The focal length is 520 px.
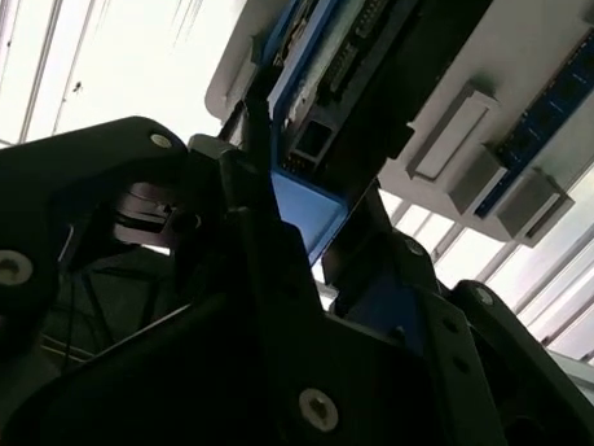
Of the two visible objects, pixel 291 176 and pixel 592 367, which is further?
pixel 592 367

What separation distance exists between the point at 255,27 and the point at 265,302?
200 millimetres

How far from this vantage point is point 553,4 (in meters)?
0.245

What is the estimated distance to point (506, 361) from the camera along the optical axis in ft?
0.350

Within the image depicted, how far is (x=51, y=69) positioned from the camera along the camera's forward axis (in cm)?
25.7

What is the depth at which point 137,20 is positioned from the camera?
0.807 feet

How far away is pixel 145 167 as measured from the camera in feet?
0.318

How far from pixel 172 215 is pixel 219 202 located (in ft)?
0.035

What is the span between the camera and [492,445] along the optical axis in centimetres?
7.5

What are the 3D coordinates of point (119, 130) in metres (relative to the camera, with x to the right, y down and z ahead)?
(-0.036, -0.019, 0.100)

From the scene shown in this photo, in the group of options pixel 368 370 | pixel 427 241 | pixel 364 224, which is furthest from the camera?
pixel 427 241

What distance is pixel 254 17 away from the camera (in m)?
0.242

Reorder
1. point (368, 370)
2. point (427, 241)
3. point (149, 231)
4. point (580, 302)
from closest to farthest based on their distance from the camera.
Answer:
point (368, 370), point (149, 231), point (427, 241), point (580, 302)

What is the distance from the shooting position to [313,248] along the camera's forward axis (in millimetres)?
127

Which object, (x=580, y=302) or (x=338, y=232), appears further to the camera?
(x=580, y=302)

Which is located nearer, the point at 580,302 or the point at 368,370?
the point at 368,370

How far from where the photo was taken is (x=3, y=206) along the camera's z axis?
71 mm

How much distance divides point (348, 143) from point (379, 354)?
0.158ft

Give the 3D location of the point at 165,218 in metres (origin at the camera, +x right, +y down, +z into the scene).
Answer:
(-0.028, -0.001, 0.108)

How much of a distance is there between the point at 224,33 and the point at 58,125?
0.108 meters

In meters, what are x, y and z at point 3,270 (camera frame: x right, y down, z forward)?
(-0.037, 0.006, 0.063)

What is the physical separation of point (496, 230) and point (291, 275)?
0.266 m

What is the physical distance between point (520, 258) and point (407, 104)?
0.270 metres
